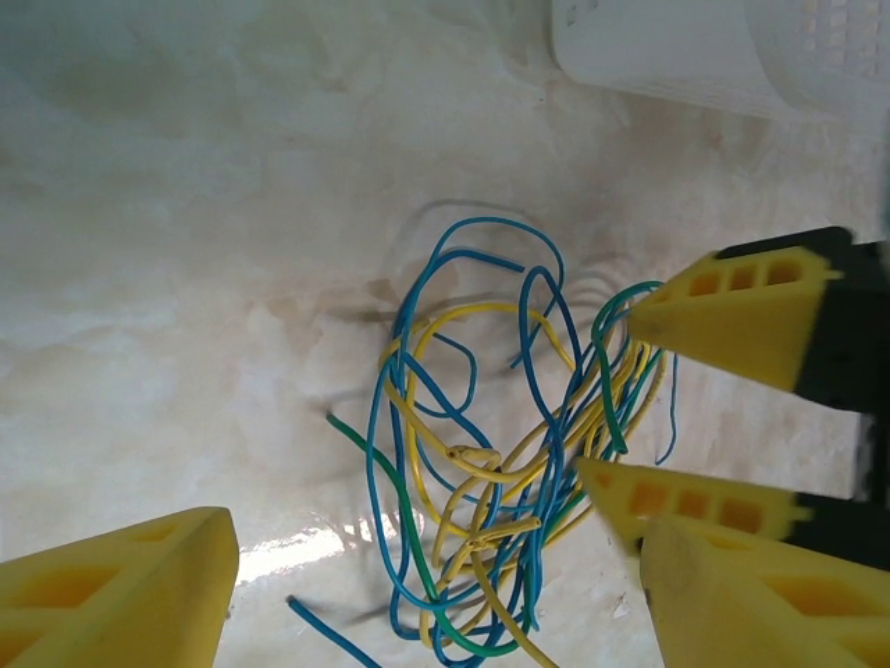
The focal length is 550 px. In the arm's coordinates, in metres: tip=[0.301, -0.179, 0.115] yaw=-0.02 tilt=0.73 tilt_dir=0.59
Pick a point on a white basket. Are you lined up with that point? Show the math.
White basket: at (776, 59)
Going straight down, the gripper lands at: (253, 427)
Offset right in the picture ≈ 0.097 m
Offset up in the picture ≈ 0.102 m
Picture right, in the arm's axes = (cos(yaw), sin(yaw)) = (cos(-0.02), sin(-0.02)) = (1.000, -0.020)
Picture up, in the arm's axes = (-sin(yaw), cos(yaw)) = (0.020, 1.000)
Move = offset right × picture right + offset up × picture up = 0.097 × (1.000, -0.020) + 0.102 × (0.020, 1.000) = (0.099, 0.100) m
Target = tip + move = (0.301, -0.179) + (0.099, 0.100) = (0.400, -0.079) m
Length of the move = √(0.099² + 0.100²) = 0.141 m
Lined up (within 0.02 m)? 0.141 ≥ 0.02, so no
